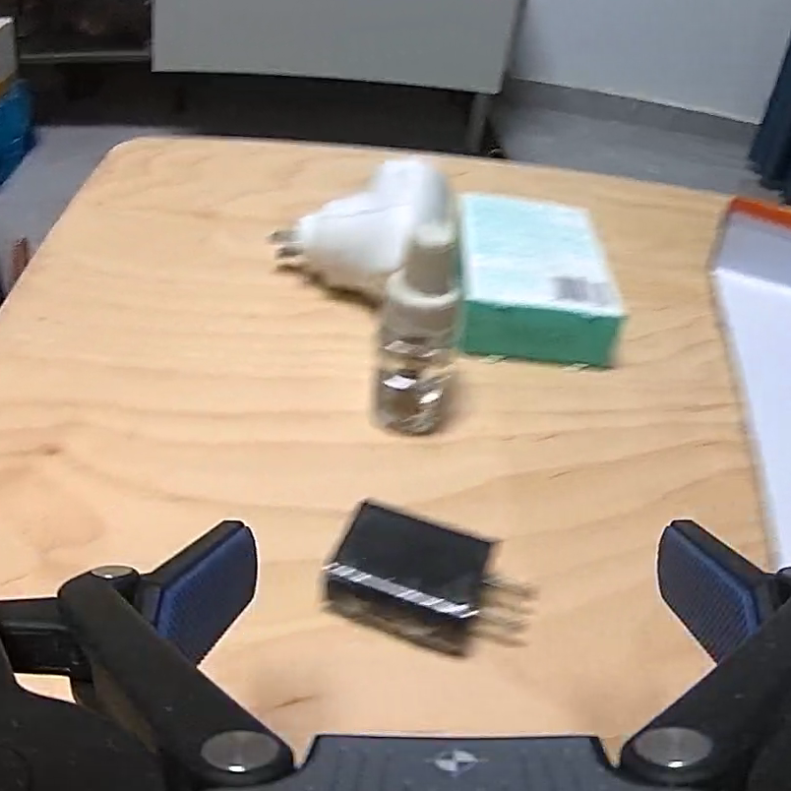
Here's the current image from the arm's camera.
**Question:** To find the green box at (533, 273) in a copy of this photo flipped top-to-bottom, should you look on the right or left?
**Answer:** right

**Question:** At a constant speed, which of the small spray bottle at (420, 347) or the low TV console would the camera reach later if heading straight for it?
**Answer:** the low TV console

